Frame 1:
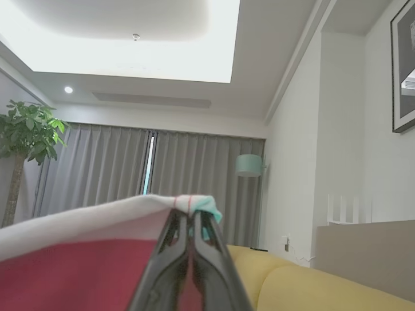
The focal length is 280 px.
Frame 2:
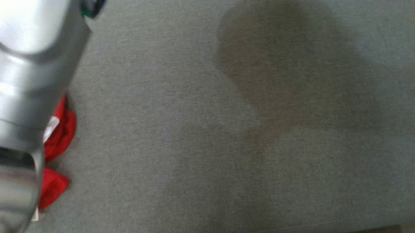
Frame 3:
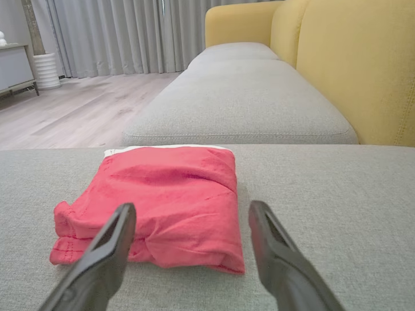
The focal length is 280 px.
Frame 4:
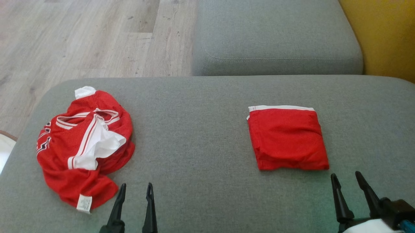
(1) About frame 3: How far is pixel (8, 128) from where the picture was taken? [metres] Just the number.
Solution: 1.94
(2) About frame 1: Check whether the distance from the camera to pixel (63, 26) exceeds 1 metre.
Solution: Yes
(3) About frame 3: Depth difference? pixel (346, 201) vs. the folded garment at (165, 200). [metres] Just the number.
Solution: 0.07
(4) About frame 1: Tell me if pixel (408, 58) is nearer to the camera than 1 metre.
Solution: No
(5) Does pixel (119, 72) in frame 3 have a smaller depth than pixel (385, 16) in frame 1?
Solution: No
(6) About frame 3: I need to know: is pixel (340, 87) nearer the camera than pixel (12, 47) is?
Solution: Yes
